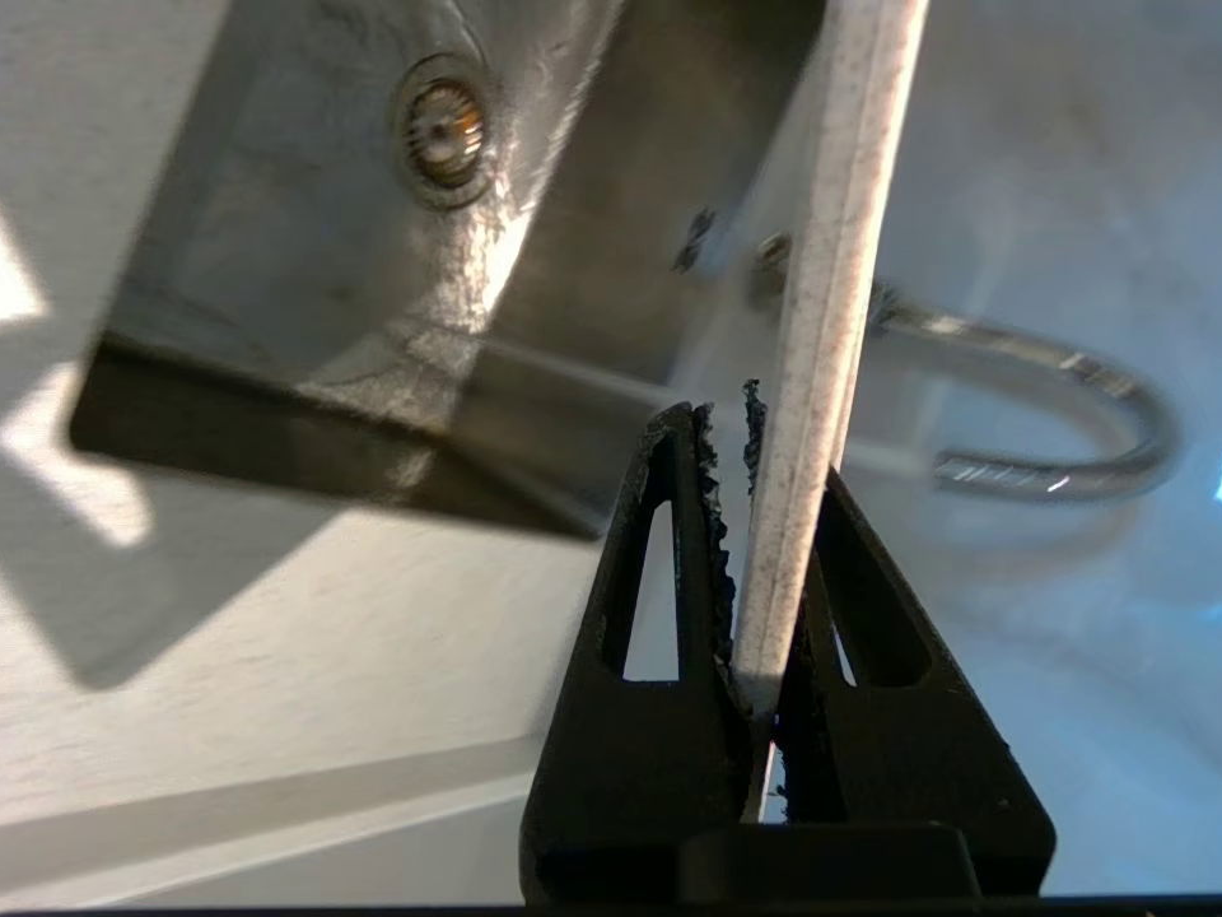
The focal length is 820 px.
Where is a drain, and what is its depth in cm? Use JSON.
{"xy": [439, 103], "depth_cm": 62.2}
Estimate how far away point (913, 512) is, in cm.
63.2
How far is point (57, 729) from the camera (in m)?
0.345
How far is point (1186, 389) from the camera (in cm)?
55.9
